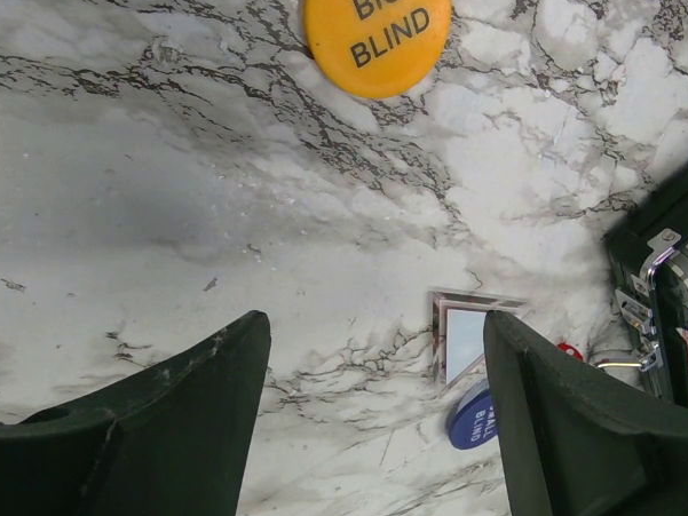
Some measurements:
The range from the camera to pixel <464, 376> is 27cm.
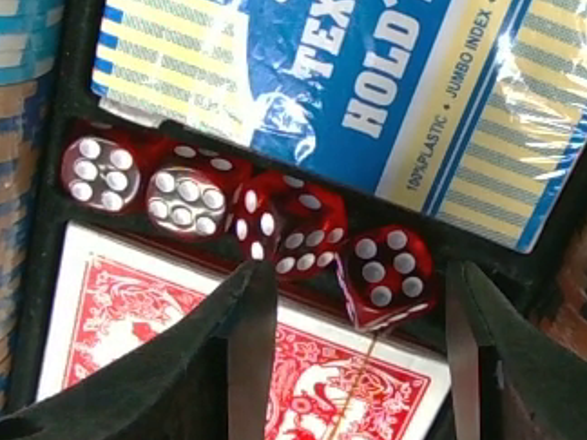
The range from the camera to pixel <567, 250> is 15cm.
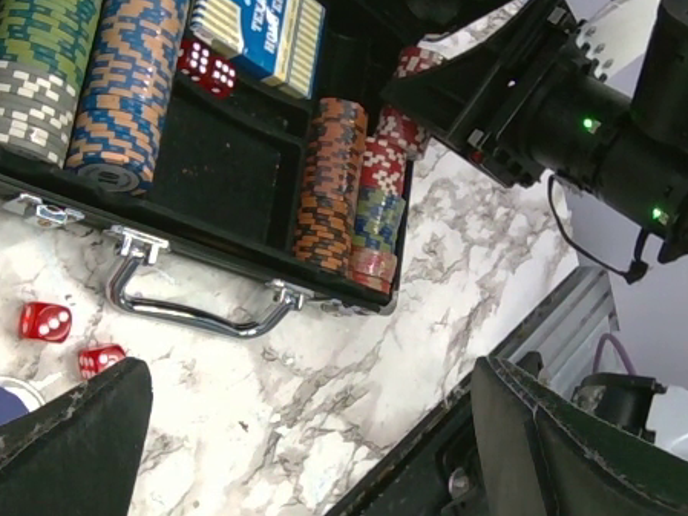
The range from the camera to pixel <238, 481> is 40cm.
